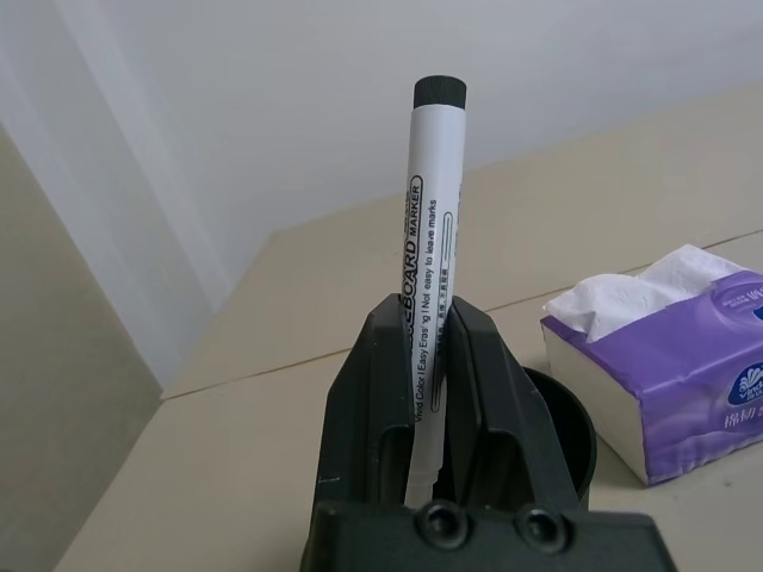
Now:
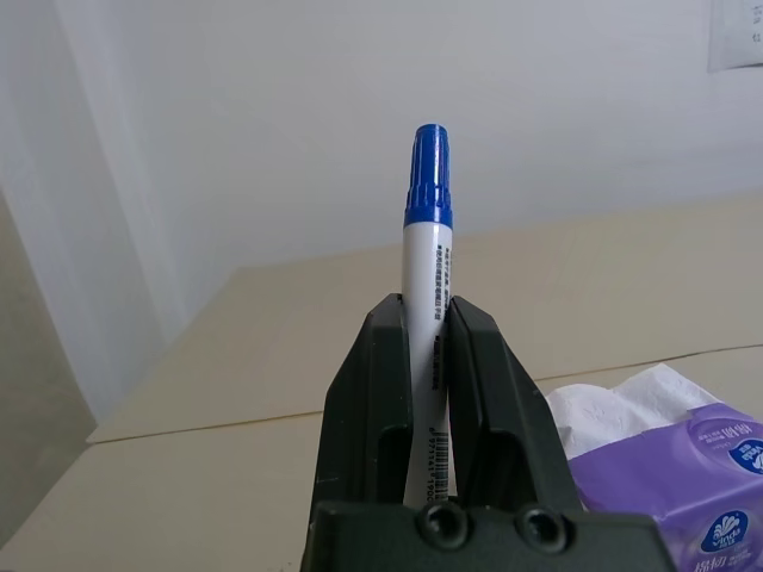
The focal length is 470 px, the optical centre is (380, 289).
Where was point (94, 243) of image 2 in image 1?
[135, 229]
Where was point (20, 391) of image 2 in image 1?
[98, 372]
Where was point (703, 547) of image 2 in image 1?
[731, 400]
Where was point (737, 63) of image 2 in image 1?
out of view
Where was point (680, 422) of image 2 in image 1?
[704, 293]
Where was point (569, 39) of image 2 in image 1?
out of view
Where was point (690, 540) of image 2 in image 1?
[717, 395]
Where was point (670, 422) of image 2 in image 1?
[694, 294]
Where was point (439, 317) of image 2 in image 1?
moved
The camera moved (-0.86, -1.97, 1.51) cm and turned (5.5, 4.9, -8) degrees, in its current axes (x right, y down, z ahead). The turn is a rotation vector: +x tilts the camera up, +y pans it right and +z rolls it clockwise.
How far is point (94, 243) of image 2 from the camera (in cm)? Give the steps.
In image 1: (135, 229)
Lens distortion: small
With the camera's turn undone = (135, 229) rotated by (-5.5, -4.9, 8) degrees = (93, 235)
Shift in y = 235 - 243 = -8 px, too small to triangulate
Depth by eye ~ 89.3 cm
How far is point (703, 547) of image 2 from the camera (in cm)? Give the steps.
In image 1: (731, 400)
Lens distortion: small
With the camera's turn undone = (731, 400) rotated by (-5.5, -4.9, 8) degrees = (661, 485)
Shift in y = 485 - 547 = -62 px
Pixels from centre = 485 - 289 = 196 px
Depth = (focal length * move down - pixels from centre * move ahead) / shift = (470 * (-1.97) - 196 * 1.51) / (-62) = (-925.9 - 295.96) / (-62) = -1221.86 / (-62) = 19.7 cm
